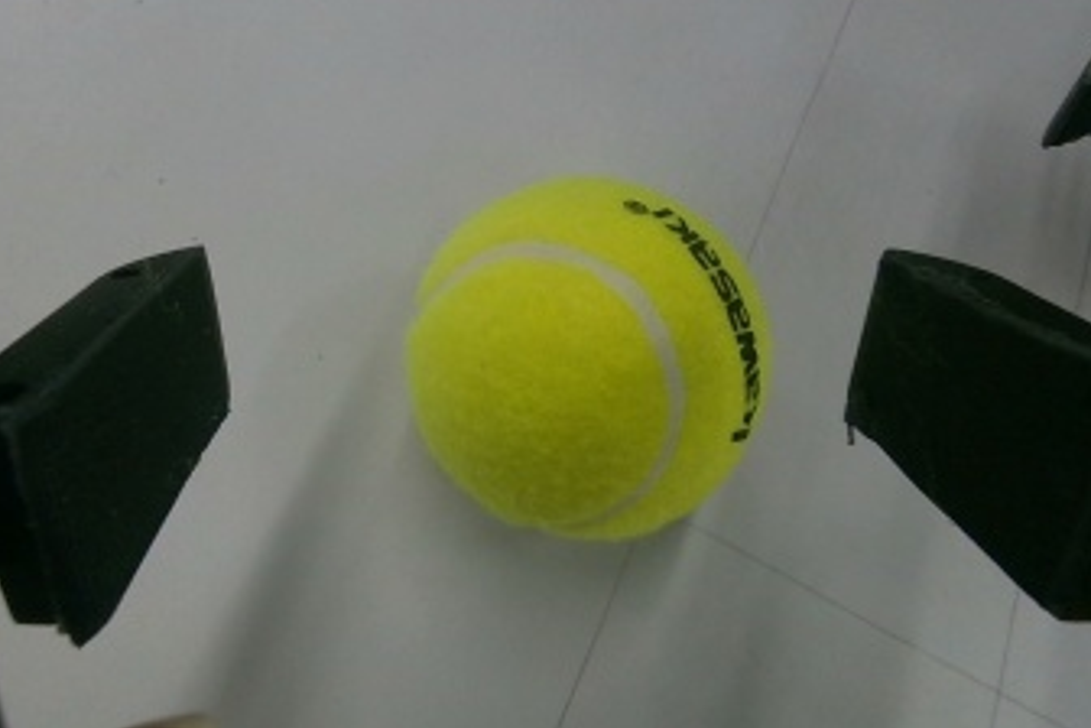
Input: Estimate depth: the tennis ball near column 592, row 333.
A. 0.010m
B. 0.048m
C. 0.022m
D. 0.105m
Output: D
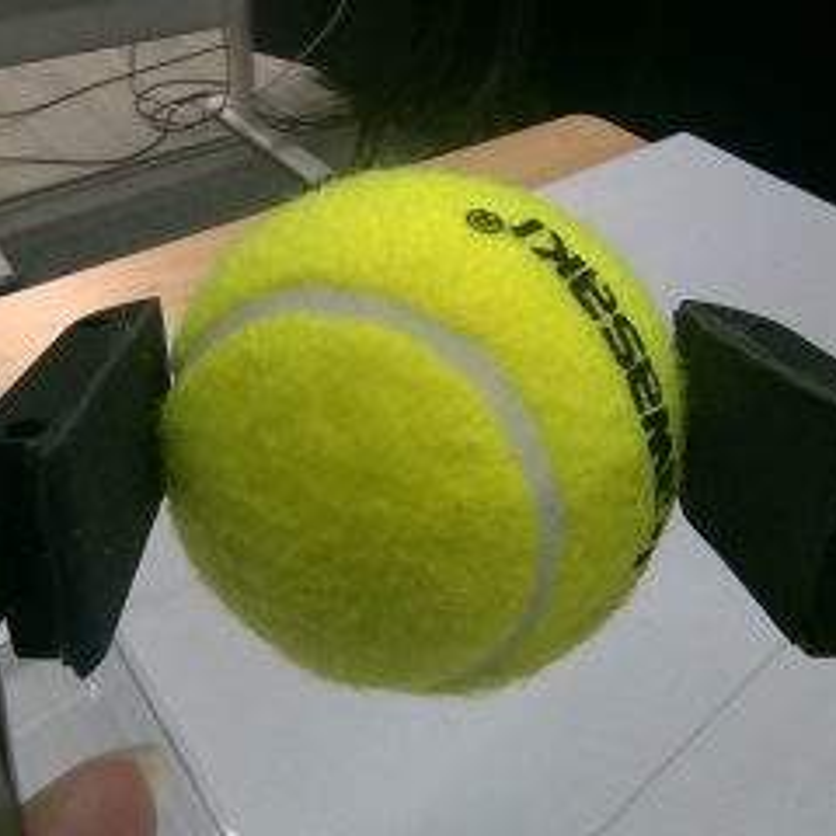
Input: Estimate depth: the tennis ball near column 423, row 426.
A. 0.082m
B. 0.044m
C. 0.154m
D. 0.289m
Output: A
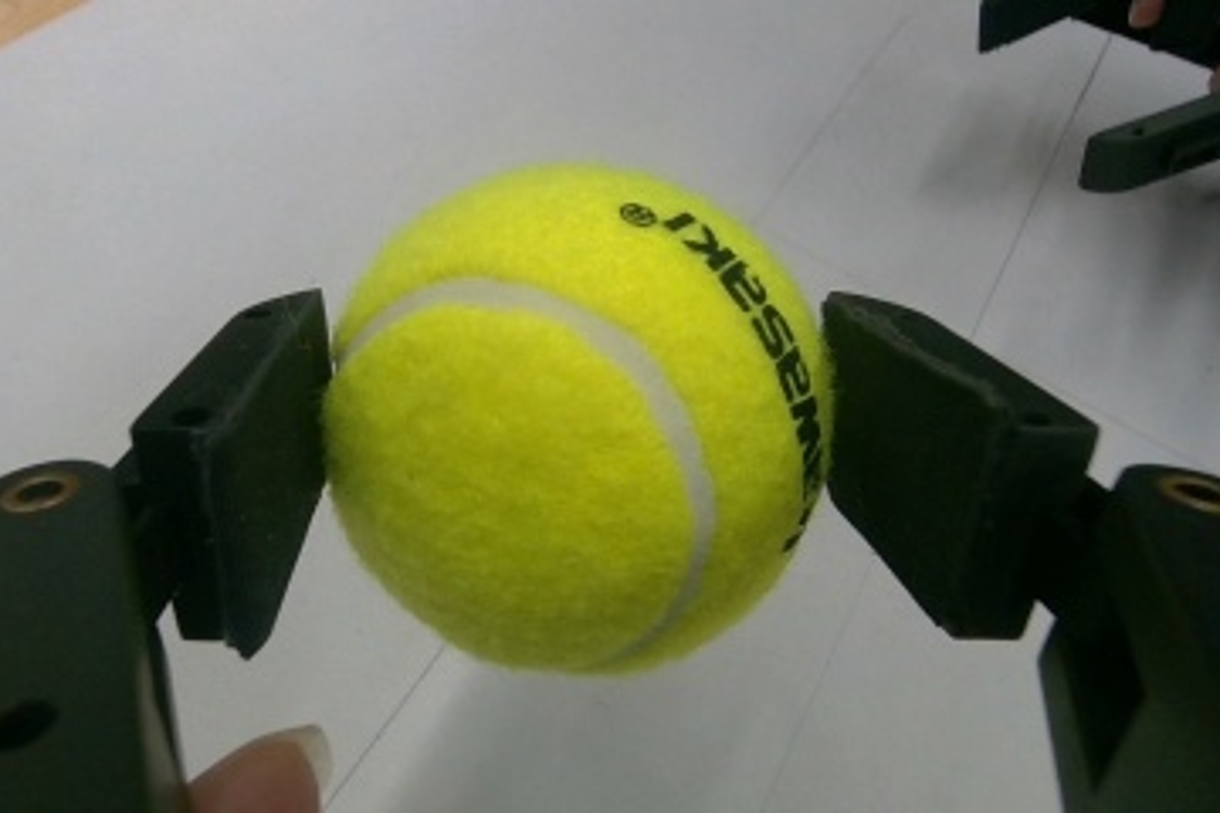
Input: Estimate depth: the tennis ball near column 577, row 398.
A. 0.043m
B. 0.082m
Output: B
